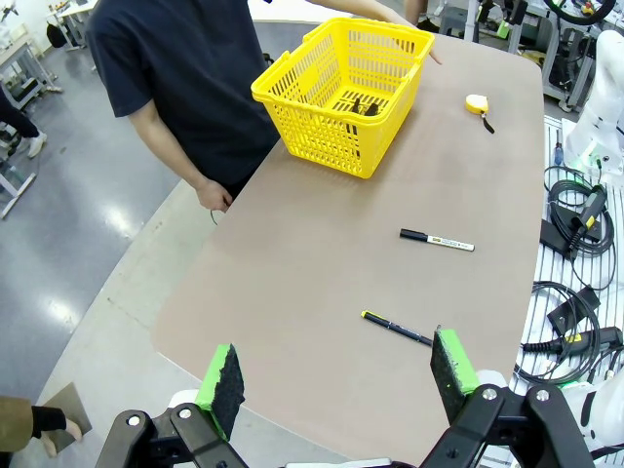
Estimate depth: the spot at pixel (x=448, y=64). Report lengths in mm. Around 887 mm
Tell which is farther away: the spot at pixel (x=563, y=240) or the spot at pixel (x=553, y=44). The spot at pixel (x=553, y=44)
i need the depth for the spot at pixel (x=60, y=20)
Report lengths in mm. Around 3366 mm
